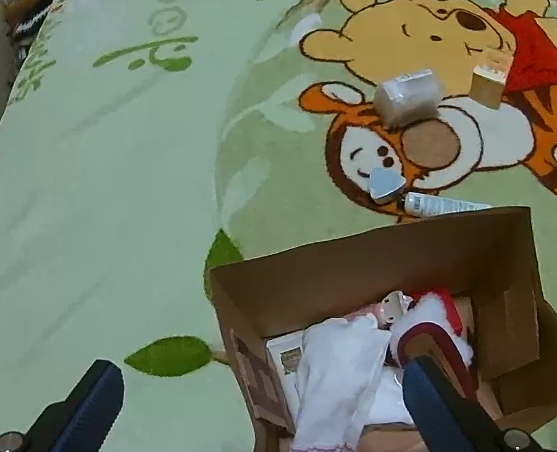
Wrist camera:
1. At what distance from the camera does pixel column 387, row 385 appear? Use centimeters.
Approximately 29.5 centimeters
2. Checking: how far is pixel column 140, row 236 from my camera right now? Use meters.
Approximately 0.422 meters
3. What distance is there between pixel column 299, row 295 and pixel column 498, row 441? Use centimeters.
Approximately 22.6 centimeters
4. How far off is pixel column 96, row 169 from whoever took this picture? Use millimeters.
Approximately 468 millimeters
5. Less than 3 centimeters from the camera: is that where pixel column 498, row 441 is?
Nope
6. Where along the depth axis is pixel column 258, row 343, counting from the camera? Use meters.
Approximately 0.312 meters
